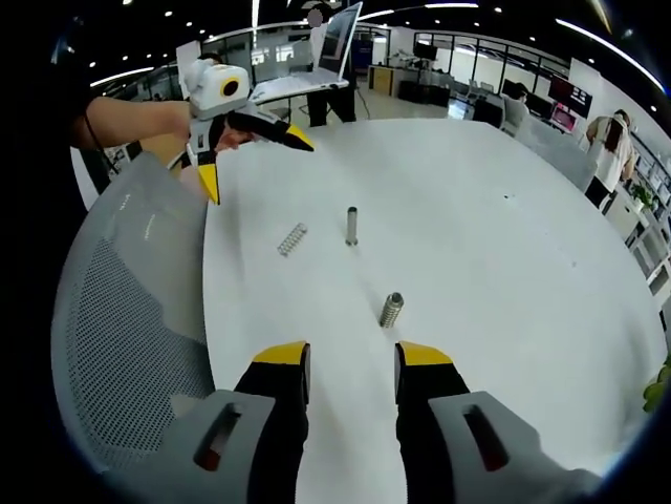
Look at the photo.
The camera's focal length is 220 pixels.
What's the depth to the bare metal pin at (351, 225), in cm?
It's about 26.8 centimetres away.
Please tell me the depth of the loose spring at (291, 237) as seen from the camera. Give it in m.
Somewhere near 0.303 metres.
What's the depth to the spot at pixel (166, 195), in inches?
10.8 inches or so.
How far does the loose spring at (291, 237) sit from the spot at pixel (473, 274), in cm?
That's roughly 25.5 centimetres.
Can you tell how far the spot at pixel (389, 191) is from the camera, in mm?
The camera is 379 millimetres from the spot at pixel (389, 191).
